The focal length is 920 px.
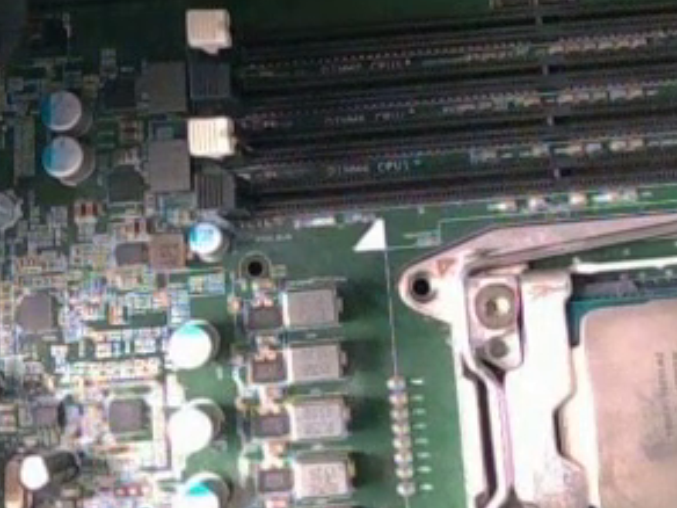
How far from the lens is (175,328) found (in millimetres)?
181

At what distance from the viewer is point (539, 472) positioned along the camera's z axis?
0.170 metres

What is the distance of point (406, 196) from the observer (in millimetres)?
180

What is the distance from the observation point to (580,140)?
17.8 centimetres

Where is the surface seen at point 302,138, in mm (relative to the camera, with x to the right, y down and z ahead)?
(-7, -23, 180)

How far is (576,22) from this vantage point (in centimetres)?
17.9

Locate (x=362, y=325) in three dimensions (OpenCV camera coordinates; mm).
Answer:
(5, 14, 179)

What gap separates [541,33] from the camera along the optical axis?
0.180 metres

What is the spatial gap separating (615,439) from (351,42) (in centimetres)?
9.1

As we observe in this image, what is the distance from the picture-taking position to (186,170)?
179 mm

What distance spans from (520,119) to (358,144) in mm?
32

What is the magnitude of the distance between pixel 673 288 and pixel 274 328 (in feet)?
0.250

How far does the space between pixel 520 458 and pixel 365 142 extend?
0.217 feet

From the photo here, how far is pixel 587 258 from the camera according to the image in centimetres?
17.5

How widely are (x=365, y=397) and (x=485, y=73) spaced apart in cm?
6.8

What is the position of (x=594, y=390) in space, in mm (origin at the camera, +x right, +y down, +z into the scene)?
(47, 25, 169)

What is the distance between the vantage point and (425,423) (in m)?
0.178

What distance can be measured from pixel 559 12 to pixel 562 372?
7.1cm
